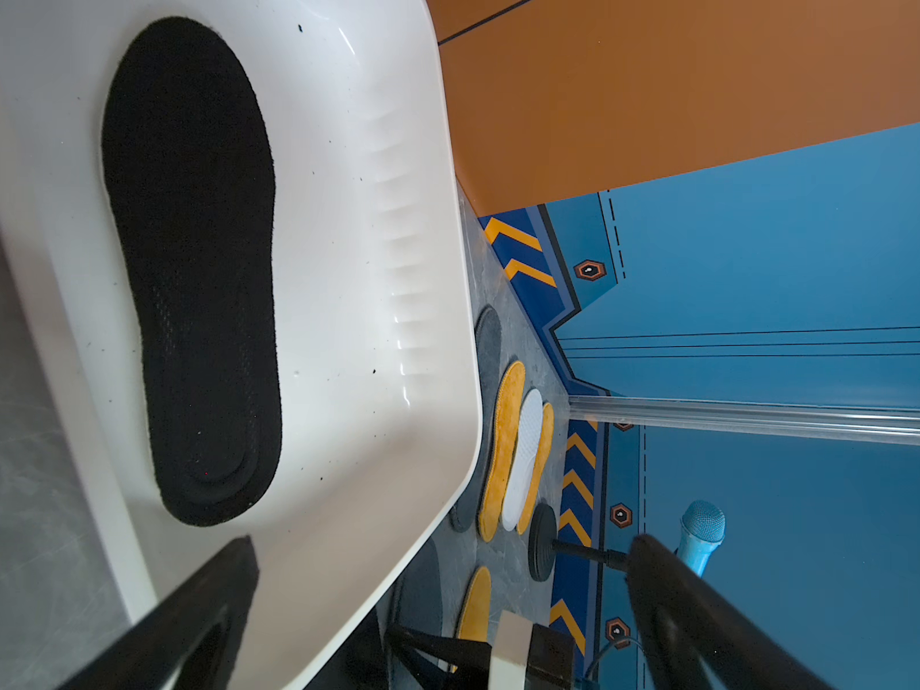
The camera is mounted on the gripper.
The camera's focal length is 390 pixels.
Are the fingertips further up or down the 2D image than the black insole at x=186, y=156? Down
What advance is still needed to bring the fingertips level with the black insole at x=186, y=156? 14.6 centimetres
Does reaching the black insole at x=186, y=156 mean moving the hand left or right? Left
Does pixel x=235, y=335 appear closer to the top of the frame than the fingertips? Yes
